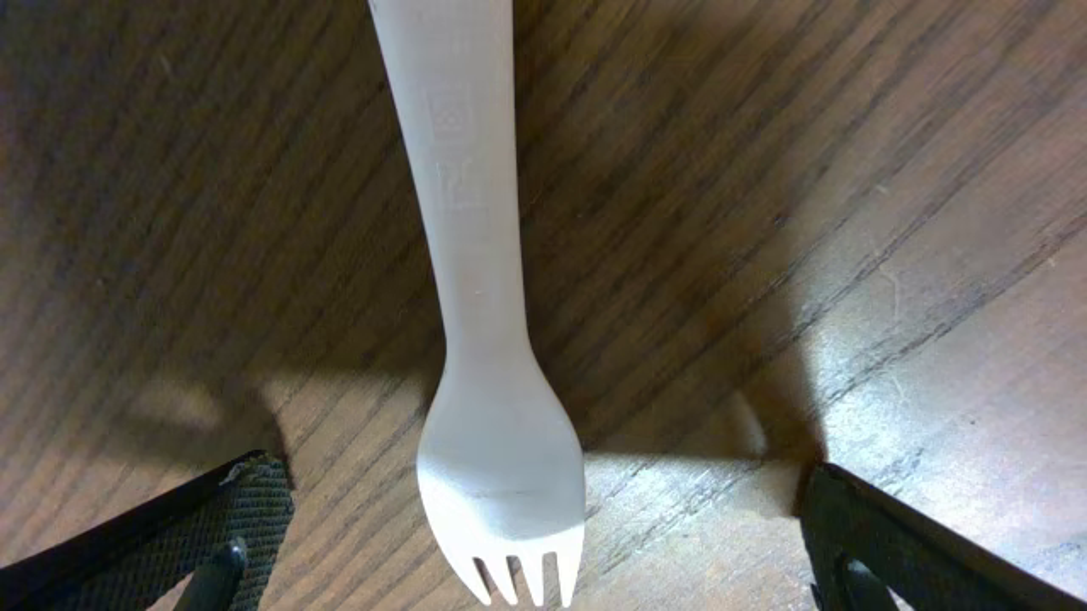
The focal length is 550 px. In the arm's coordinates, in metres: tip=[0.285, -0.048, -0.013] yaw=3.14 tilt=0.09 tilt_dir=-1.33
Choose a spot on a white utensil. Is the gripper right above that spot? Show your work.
White utensil: at (500, 450)
Where the gripper would land: (537, 505)
Offset right in the image ≈ -0.005 m
Offset up in the image ≈ 0.016 m
Image right, in the arm's axes = (cos(yaw), sin(yaw)) = (cos(3.14), sin(3.14)) = (-1.000, 0.002)
Image up, in the arm's axes = (-sin(yaw), cos(yaw)) = (-0.002, -1.000)
Move = offset right × image right + offset up × image up = -0.005 × (-1.000, 0.002) + 0.016 × (-0.002, -1.000) = (0.005, -0.016) m
Goal = tip + move = (0.285, -0.048) + (0.005, -0.016) = (0.290, -0.064) m
Distance to move = √(0.005² + (-0.016)²) = 0.017 m
Lined up (within 0.02 m)? 0.017 < 0.02, so yes
